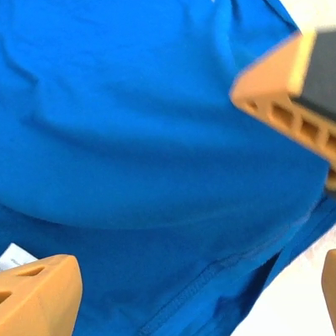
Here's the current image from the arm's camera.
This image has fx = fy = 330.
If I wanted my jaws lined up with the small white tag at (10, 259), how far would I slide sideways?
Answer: left: 4.9 inches
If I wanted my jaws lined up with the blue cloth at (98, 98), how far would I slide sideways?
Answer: left: 3.4 inches
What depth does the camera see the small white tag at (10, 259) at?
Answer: about 8.5 inches
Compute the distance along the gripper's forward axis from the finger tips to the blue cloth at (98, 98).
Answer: about 7.9 inches
